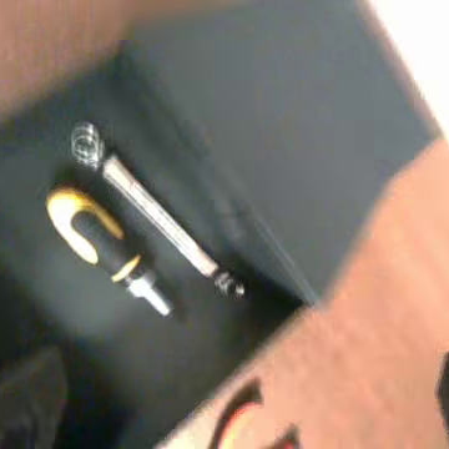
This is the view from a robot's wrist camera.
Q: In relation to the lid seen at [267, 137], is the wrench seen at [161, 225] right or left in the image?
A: Left.
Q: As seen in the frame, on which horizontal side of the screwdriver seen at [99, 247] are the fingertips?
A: Right.
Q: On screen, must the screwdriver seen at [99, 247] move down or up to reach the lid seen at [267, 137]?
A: Up.
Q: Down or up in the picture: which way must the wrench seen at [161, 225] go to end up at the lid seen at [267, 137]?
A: Up.
